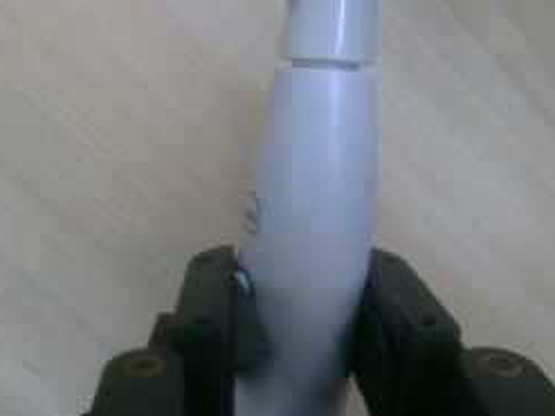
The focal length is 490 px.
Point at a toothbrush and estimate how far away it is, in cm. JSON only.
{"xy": [311, 196], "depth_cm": 8.3}
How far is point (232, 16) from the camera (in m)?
0.13
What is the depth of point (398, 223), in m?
0.14
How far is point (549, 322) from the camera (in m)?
0.14
